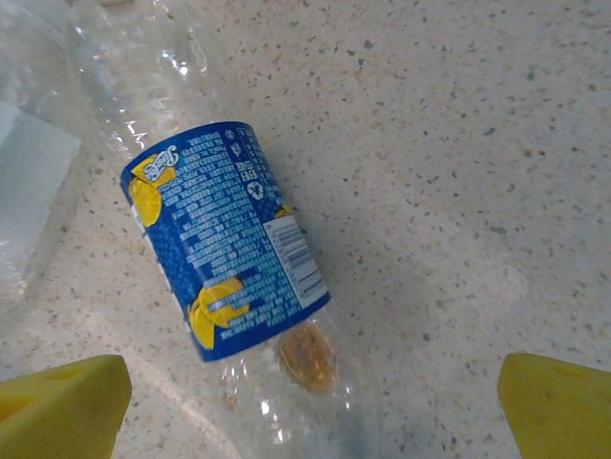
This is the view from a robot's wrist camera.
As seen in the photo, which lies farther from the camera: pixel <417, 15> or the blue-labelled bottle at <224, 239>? pixel <417, 15>
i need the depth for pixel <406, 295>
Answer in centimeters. 17.9 centimeters
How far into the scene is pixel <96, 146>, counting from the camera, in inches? 7.6 inches
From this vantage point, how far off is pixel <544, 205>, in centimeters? 17.4 centimeters
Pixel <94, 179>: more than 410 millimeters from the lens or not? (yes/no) no
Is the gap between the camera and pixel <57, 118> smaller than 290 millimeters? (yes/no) yes
